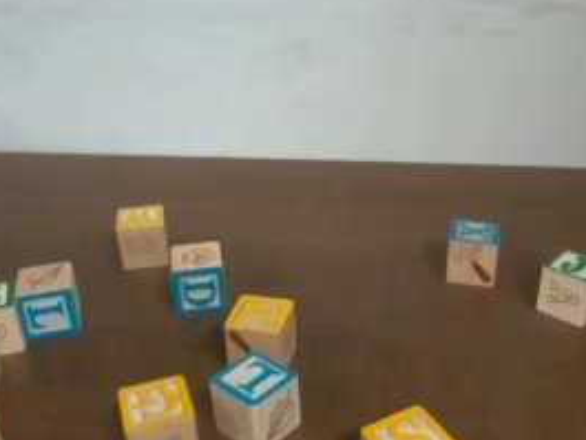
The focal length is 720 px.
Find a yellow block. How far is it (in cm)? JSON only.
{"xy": [155, 405], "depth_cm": 32.2}
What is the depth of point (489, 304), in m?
0.447
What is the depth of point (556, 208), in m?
0.562
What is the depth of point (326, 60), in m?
0.605
